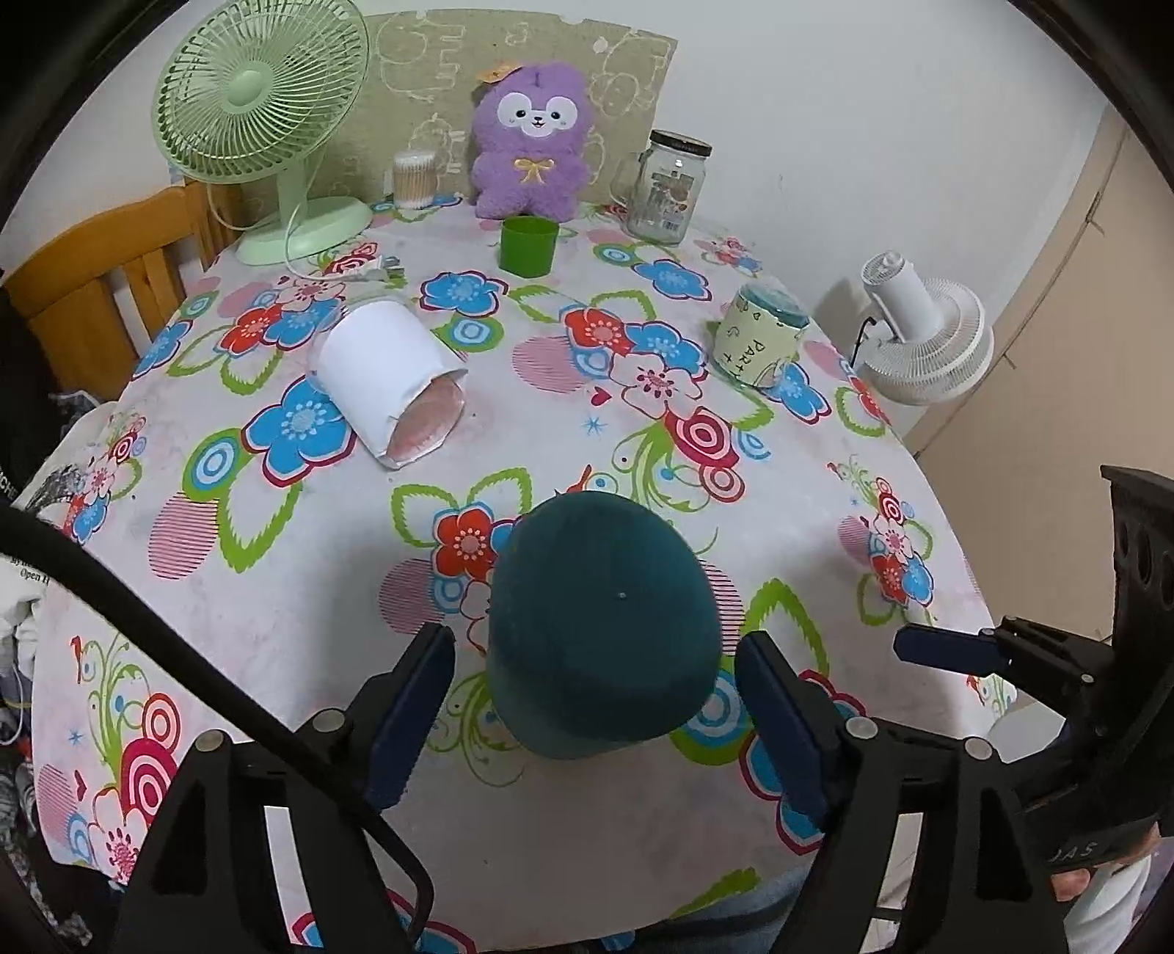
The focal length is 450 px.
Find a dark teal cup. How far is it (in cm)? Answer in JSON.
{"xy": [602, 588], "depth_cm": 9.8}
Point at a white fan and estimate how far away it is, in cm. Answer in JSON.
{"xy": [925, 338], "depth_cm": 58.7}
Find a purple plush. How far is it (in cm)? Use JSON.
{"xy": [533, 144], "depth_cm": 37.7}
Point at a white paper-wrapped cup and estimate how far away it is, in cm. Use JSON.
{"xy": [389, 382], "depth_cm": 19.3}
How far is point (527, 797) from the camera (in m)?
0.158
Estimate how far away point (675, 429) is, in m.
0.290
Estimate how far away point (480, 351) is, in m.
0.299
